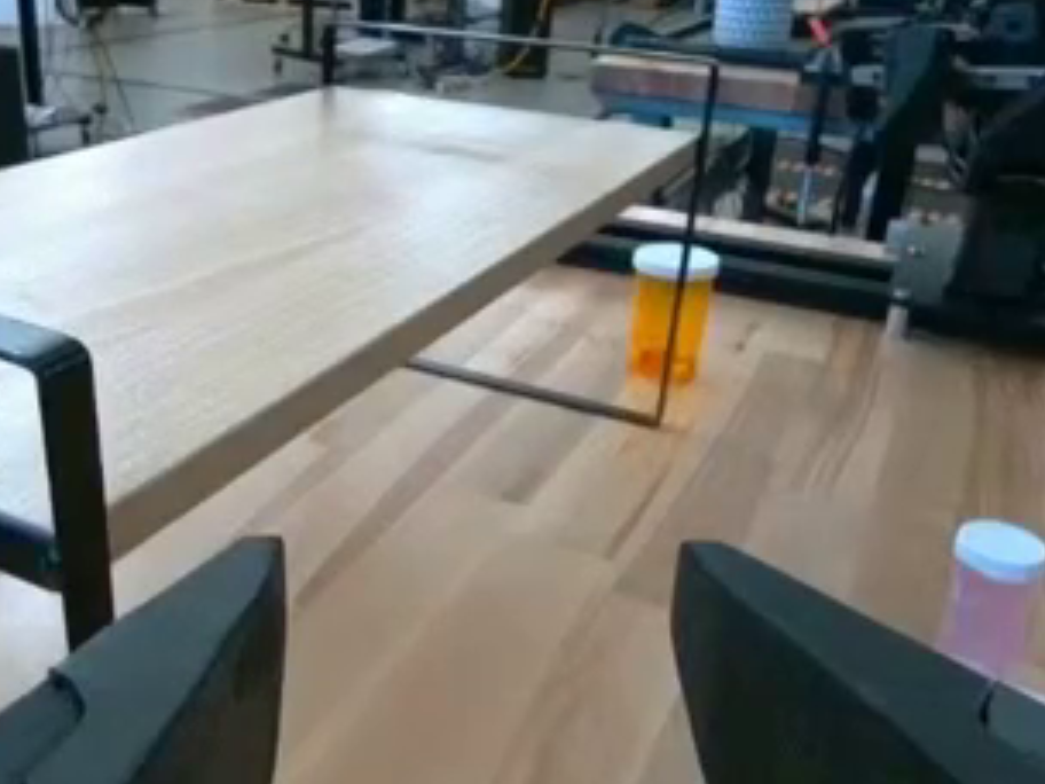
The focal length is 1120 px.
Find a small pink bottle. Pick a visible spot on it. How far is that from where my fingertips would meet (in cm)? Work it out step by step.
Where the fingertips would meet: pixel (503, 596), depth ≈ 11.0 cm
Small pink bottle: pixel (998, 548), depth ≈ 34.7 cm
Ahead = object depth − fingertip depth = 34.7 − 11.0 = 23.7 cm
Right of the fingertips ≈ 17.7 cm
Down from the fingertips ≈ 2.7 cm
Straight-line distance = √(ahead² + right² + down²) = √(23.7² + 17.7² + 2.7²) = 29.7 cm
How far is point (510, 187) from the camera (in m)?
0.40
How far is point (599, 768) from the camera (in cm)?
34.0
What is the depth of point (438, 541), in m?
0.45
